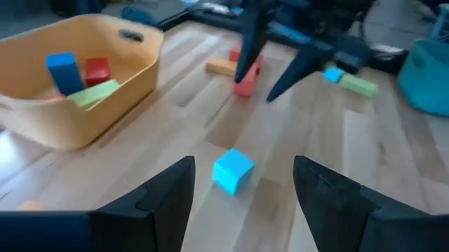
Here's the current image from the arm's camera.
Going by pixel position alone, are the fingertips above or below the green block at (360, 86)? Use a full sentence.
In the image, the fingertips are below the green block at (360, 86).
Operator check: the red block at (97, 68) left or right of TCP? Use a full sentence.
With the gripper as reference, the red block at (97, 68) sits to the left.
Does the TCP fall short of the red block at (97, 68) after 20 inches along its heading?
No
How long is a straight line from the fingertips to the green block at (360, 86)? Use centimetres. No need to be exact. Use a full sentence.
The distance from the fingertips to the green block at (360, 86) is 39 centimetres.
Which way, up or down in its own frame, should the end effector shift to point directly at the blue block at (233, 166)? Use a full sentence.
In the gripper frame, the vertical direction toward the blue block at (233, 166) is down.
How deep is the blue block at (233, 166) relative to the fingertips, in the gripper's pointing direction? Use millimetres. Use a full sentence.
Along the gripper's pointing direction, the blue block at (233, 166) lies ahead of the fingertips by 103 millimetres.
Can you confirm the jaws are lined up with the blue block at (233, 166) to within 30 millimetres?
No
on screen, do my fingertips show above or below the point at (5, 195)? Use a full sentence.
The fingertips appear above the point at (5, 195) in the picture.
